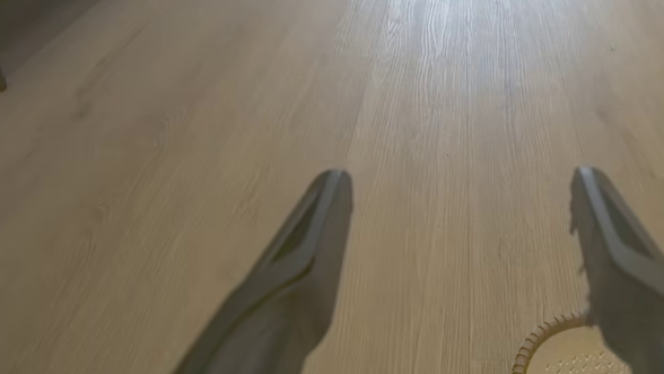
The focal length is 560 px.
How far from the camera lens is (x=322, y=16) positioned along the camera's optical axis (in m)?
1.211

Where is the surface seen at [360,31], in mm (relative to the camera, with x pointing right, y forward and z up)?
(55, 1155, 327)

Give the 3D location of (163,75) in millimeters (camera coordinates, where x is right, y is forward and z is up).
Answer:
(-297, 1078, 205)

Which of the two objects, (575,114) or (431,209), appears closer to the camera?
(431,209)

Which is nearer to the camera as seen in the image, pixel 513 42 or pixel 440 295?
pixel 440 295

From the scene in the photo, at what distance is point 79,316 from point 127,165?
10.01 inches

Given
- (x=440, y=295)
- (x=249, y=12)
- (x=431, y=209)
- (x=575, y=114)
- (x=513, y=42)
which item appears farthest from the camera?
(x=249, y=12)

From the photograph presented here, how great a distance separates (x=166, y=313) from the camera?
0.707 m

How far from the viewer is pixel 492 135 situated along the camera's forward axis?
2.868 ft

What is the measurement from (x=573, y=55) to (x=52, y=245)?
91.0cm

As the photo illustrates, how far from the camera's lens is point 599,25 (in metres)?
1.112

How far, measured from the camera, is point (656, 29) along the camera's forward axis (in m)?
1.087

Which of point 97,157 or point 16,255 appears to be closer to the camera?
point 16,255

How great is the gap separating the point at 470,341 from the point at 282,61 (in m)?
0.669

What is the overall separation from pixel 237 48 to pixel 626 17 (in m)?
0.860

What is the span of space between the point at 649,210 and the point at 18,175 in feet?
2.966

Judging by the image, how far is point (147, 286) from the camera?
2.417 feet

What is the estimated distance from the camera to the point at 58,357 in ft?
2.244

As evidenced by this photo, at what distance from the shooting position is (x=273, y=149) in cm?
89.6

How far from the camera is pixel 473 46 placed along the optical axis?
1079 mm

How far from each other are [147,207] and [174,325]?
20.7 cm

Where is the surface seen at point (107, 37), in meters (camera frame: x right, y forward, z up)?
(-0.433, 1.194, 0.299)

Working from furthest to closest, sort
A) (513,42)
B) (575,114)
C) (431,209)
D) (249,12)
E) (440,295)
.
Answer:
(249,12) > (513,42) > (575,114) > (431,209) > (440,295)
